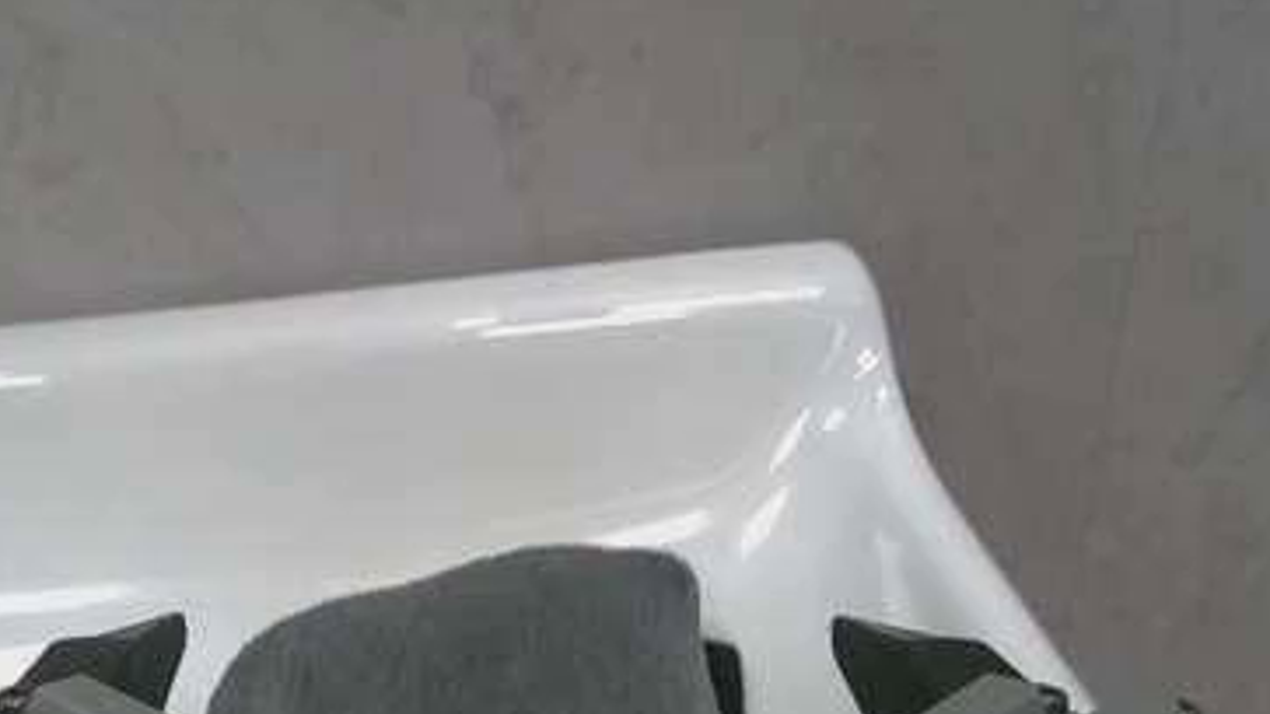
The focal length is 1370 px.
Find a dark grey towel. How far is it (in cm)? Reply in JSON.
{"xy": [544, 652], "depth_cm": 23.8}
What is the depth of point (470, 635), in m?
0.245
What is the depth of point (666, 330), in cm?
31.3
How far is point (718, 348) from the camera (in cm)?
31.2
